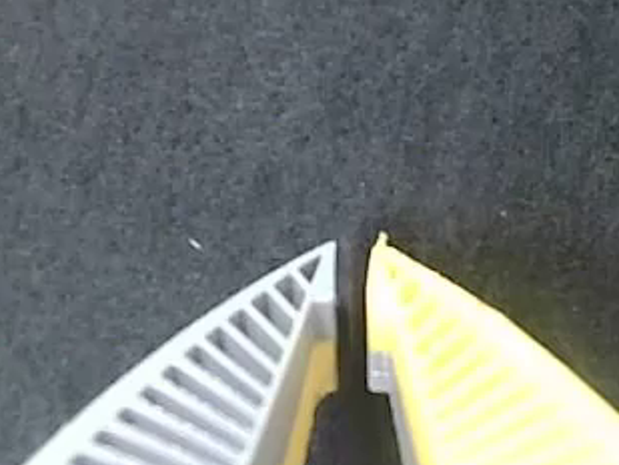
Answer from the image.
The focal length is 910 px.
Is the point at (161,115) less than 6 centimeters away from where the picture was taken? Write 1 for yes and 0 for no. 0
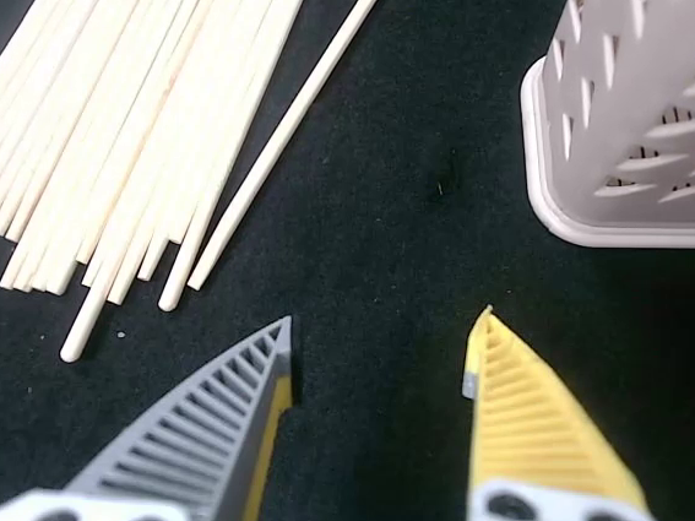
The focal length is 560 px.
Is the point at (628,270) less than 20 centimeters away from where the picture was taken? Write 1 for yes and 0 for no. 1
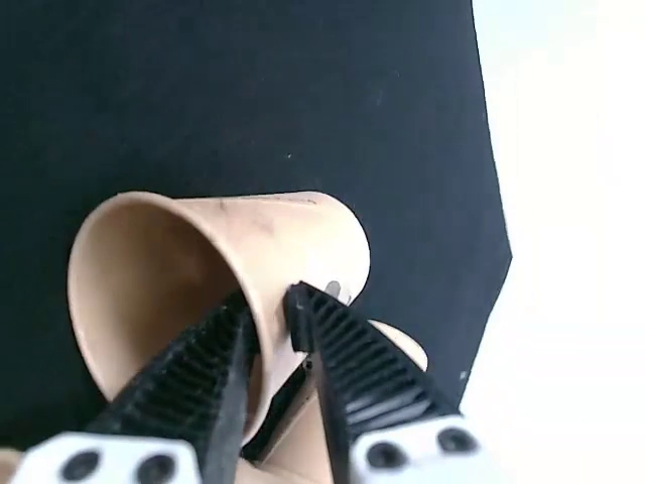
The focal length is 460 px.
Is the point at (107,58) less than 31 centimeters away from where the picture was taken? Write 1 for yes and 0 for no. 1
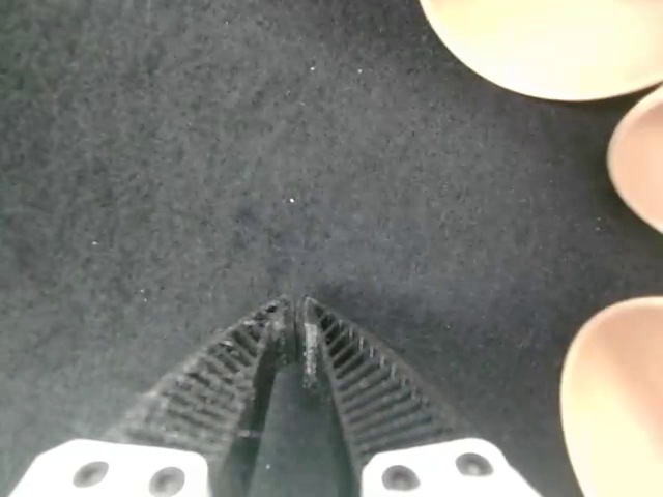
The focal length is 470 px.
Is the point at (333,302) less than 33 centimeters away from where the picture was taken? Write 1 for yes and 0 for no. 1
